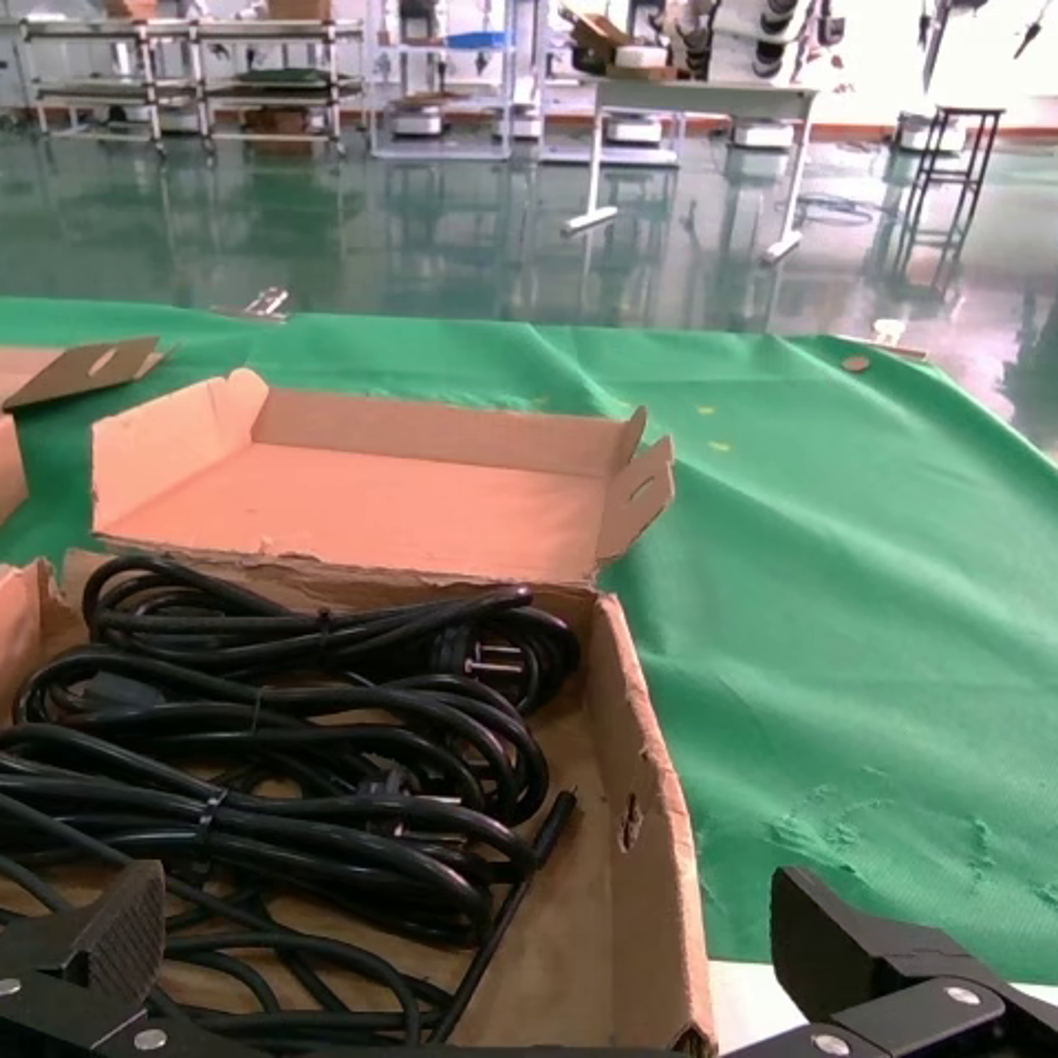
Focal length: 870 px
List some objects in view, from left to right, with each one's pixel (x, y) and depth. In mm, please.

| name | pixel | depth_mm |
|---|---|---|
| metal shelf rack | [153, 93] | 4878 |
| metal shelf rack | [327, 93] | 4532 |
| metal shelf rack | [386, 100] | 4697 |
| open cardboard box | [598, 34] | 2888 |
| metal shelf rack | [666, 153] | 4264 |
| white folding table | [737, 100] | 2738 |
| black stool | [970, 179] | 3835 |

